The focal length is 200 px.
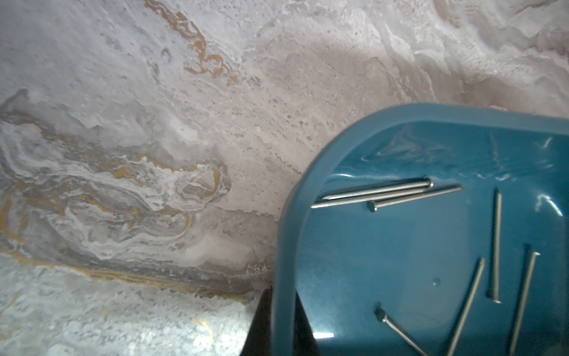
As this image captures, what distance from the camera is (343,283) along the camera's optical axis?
120 mm

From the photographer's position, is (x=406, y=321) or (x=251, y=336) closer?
(x=251, y=336)

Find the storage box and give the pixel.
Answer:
[284,230]

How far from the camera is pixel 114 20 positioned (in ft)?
0.32

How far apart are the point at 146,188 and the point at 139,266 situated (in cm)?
3.6

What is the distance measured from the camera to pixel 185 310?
105 millimetres

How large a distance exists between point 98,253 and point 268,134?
0.10 m

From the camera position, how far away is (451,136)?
0.302 feet

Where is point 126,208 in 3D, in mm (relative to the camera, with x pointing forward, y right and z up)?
(98, -76, -13)

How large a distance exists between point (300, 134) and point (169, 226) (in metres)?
0.09

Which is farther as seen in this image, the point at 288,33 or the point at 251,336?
the point at 288,33

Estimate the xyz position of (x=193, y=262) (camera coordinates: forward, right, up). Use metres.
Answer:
(0.106, -0.046, -0.041)

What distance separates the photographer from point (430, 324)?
13.3 cm

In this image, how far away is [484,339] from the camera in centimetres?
14.2

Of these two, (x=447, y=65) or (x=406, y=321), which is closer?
(x=406, y=321)

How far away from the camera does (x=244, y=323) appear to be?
11.2cm

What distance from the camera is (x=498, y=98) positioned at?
0.17 metres
